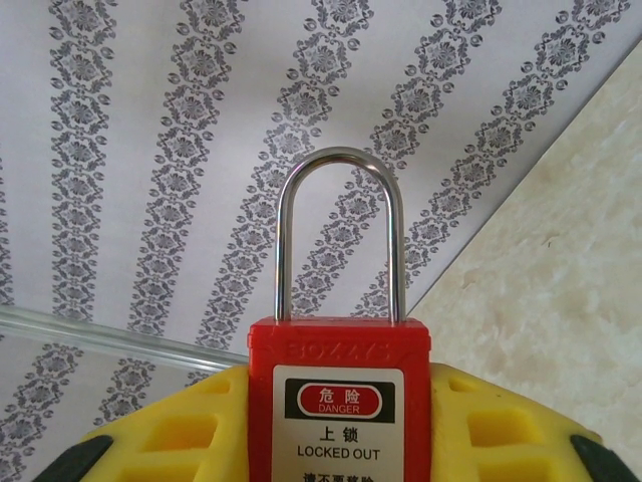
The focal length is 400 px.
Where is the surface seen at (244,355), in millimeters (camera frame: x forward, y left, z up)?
(857, 167, -240)

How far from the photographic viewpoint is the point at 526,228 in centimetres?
54.8

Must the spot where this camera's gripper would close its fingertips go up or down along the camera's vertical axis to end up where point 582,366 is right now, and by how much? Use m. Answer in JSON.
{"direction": "down", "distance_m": 0.094}

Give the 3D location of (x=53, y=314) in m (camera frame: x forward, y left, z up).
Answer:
(0.756, 0.518, -0.134)

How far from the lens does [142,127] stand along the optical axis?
0.53m

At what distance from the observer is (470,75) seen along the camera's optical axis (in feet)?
1.62

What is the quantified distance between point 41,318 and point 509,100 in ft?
2.89

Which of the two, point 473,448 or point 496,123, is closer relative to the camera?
point 473,448

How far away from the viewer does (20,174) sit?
0.57m

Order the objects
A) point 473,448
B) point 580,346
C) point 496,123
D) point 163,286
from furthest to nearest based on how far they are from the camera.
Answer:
point 163,286, point 496,123, point 580,346, point 473,448

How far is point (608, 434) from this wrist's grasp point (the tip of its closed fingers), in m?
0.42

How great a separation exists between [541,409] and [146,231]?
2.152 feet

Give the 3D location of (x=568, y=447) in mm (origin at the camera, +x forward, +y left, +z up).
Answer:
(60, -38, -31)

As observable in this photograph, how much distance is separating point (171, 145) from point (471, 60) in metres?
0.41

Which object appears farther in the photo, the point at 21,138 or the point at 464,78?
the point at 21,138

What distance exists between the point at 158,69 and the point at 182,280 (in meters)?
0.36

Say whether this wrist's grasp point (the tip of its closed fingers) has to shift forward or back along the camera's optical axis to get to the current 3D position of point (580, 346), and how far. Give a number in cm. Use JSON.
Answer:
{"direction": "forward", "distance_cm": 33.2}

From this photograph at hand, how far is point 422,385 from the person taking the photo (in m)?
0.08

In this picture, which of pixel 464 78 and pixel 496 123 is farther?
pixel 496 123

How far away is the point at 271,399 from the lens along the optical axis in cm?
8.2

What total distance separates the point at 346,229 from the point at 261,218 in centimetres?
13.9

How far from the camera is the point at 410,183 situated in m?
0.59

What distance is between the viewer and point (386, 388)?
0.08 meters

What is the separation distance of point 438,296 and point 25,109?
0.68 metres

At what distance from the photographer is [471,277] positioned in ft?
2.06

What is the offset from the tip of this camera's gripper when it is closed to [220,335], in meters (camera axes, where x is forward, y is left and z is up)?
(0.719, 0.209, -0.151)

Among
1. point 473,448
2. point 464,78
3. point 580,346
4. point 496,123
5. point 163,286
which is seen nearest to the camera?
point 473,448
